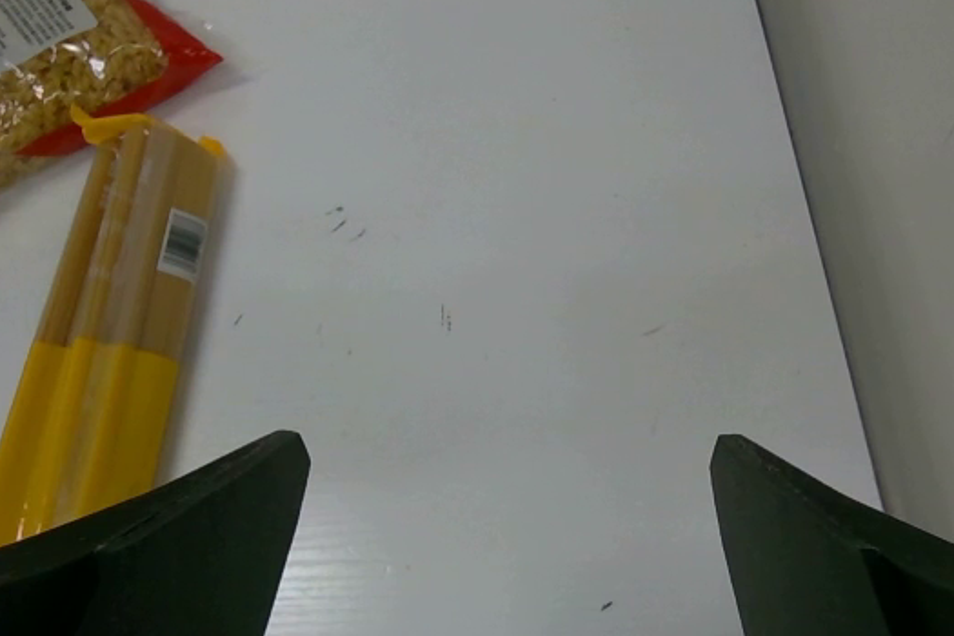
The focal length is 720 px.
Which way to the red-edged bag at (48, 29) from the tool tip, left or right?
left
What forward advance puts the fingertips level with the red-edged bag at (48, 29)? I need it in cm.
31.6 cm
